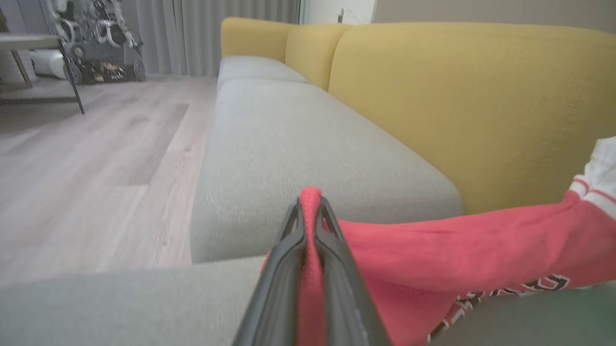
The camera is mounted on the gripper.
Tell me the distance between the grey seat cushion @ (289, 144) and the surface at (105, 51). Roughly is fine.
About 287 centimeters, straight-line.
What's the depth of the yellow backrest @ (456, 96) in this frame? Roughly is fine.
That's 57 centimeters.
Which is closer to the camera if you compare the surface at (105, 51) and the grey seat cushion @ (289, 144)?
That would be the grey seat cushion @ (289, 144).
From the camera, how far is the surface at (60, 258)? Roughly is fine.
Depth: 62 centimeters.
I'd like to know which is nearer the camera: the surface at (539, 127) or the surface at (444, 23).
Pretty sure it's the surface at (539, 127).
